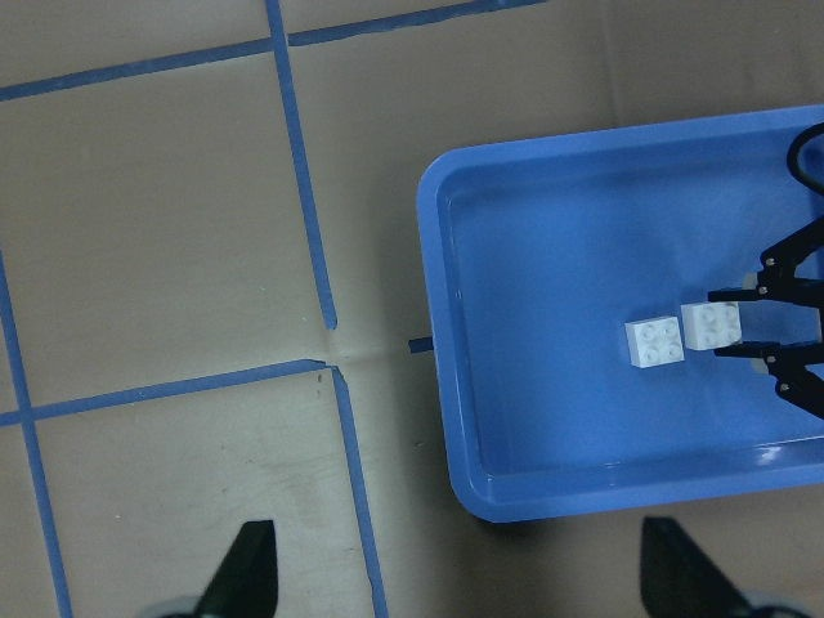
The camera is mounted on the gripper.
[request] How wide should I open the fingers to get around the block at pixel 653,340? Reply in plain English.
[reply] A gripper closing on the block at pixel 653,340 needs an opening of about 0.04 m.
[request] Camera distance of the block at pixel 653,340? Reply in plain English.
[reply] In this image, the depth of the block at pixel 653,340 is roughly 0.43 m.
